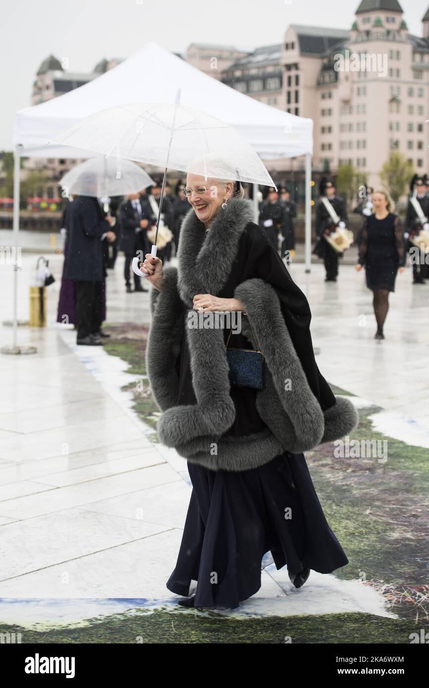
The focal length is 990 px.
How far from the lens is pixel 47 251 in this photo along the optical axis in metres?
34.8

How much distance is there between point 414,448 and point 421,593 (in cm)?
259

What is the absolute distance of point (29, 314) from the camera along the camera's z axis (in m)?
14.0

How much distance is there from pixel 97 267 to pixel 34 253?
23.6 metres

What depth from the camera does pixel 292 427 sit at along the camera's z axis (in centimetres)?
388

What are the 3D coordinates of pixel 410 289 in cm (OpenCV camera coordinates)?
(375, -104, 1903)

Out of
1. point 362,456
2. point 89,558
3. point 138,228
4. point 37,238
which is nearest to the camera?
point 89,558

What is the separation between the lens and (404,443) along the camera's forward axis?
6.80m

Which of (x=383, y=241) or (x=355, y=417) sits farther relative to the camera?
(x=383, y=241)

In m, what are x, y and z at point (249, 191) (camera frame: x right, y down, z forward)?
(1.04, -4.55, 29.72)

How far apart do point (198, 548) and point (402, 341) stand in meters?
8.16

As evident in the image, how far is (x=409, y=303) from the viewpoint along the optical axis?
16.4 m

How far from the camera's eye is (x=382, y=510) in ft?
17.4

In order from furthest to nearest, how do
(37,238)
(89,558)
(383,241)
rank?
(37,238), (383,241), (89,558)

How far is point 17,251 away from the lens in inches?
396

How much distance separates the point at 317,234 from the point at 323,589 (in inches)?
656

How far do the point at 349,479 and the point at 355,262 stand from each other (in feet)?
71.3

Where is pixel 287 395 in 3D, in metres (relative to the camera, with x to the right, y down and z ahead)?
(0.28, 0.20, 3.81)

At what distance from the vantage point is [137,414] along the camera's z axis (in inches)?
305

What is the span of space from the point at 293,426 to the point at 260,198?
77.2ft

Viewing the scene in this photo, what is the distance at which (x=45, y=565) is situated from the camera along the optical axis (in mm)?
4449
